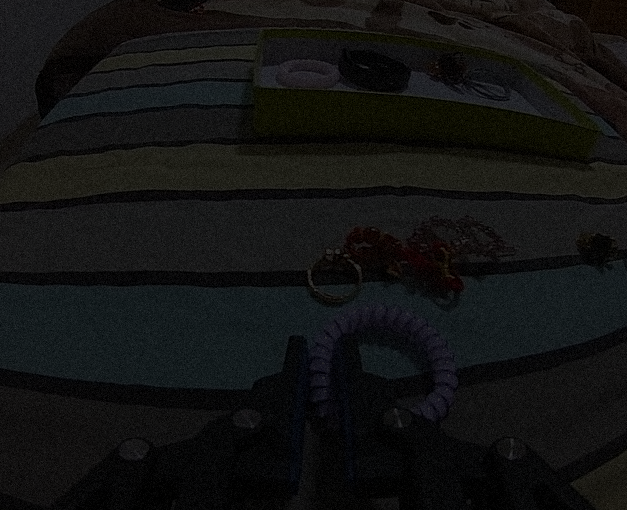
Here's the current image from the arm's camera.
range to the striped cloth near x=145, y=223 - 16.7 cm.
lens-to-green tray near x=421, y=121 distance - 21.8 cm.
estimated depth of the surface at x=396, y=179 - 20.0 cm.
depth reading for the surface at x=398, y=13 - 75.4 cm.
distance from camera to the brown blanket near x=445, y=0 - 91.9 cm.
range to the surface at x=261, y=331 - 13.5 cm.
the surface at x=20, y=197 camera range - 17.3 cm.
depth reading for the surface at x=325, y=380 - 11.4 cm.
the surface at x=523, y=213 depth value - 19.2 cm.
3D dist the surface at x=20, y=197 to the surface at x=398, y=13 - 89.6 cm.
